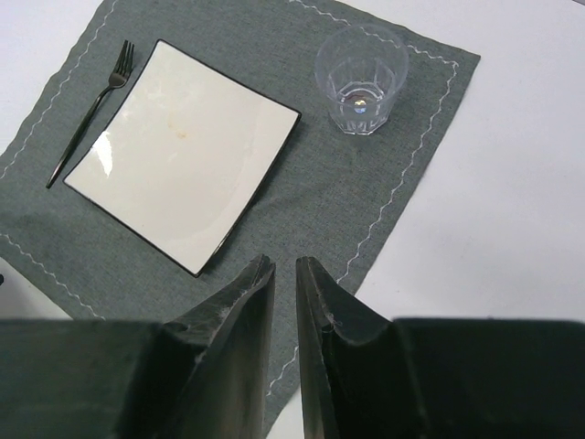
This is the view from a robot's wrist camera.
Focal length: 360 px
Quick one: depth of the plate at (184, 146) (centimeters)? Roughly 42.5 cm.
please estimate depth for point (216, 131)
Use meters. Roughly 0.420 m.
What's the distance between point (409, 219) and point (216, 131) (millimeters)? Roughly 240 mm.
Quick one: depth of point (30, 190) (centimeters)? Roughly 46.6 cm.
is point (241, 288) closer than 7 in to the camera Yes.
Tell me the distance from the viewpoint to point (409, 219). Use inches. Roughly 14.7 in.
